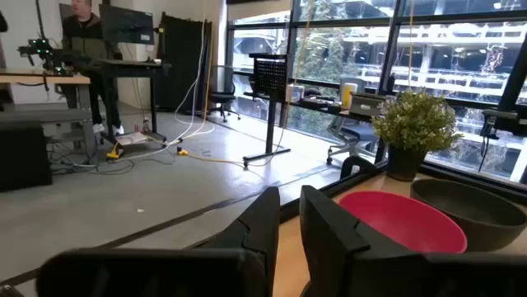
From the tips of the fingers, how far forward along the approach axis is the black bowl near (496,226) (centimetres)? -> Roughly 19.6 cm ahead of the tips.
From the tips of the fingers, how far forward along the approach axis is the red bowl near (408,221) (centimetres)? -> Roughly 23.6 cm ahead of the tips.
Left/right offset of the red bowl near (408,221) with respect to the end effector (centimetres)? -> 20.0 cm right, roughly.
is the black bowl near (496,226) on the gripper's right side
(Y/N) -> Y
